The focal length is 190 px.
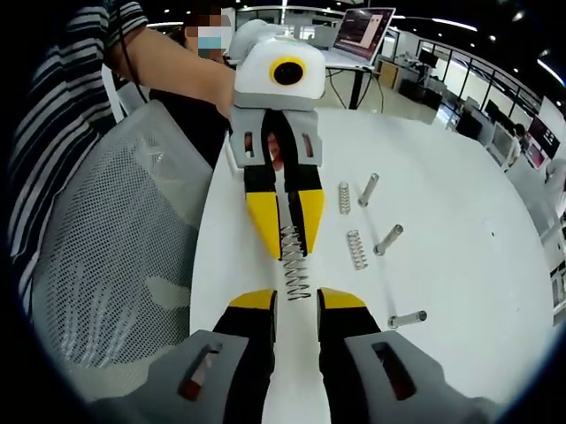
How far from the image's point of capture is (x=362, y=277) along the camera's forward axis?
8.01 inches

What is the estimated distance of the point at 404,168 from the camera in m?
0.342

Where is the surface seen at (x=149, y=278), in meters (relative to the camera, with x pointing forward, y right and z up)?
(0.162, -0.166, -0.081)

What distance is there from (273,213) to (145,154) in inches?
7.79

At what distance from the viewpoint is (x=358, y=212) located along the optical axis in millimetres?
266

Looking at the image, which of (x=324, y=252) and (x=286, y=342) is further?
(x=324, y=252)

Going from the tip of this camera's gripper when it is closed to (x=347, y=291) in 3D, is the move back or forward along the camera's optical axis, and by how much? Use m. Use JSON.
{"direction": "forward", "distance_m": 0.069}

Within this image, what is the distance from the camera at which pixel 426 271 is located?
0.203 meters

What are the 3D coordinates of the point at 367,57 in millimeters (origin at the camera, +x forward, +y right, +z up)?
(401, 238, 469)

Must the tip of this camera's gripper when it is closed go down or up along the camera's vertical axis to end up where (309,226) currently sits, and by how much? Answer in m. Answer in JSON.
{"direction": "up", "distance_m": 0.049}

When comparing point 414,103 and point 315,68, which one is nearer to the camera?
point 315,68

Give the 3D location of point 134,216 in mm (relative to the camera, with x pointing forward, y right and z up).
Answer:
(162, -180, -9)

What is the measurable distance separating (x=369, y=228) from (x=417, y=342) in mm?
176

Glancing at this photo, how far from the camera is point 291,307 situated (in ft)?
0.599

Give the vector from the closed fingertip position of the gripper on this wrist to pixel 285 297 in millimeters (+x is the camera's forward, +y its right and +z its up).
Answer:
(64, -10, -35)

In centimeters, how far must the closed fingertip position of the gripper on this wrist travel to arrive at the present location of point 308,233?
4.6

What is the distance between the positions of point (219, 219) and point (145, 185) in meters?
0.116

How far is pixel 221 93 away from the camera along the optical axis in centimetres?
17.3

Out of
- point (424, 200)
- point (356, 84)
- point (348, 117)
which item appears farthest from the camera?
point (356, 84)

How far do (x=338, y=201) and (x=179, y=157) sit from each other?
0.254 metres

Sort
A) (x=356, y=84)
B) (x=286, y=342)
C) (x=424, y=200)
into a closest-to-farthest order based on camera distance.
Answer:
(x=286, y=342) < (x=424, y=200) < (x=356, y=84)

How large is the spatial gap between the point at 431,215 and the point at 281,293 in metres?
0.280

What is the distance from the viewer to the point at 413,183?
12.35 inches

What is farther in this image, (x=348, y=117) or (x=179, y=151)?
(x=348, y=117)

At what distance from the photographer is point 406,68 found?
290.9 centimetres

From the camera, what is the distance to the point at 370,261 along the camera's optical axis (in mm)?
217

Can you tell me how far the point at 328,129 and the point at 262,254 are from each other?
342mm
